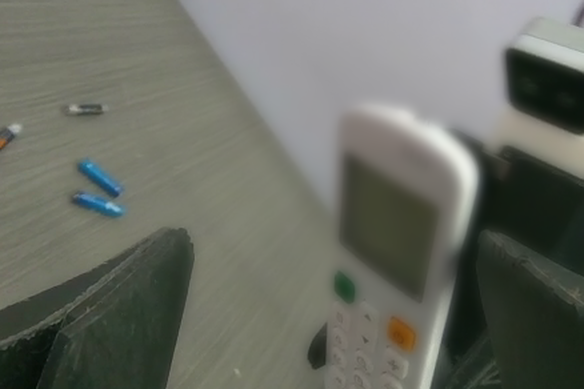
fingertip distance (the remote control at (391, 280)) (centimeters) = 2.7
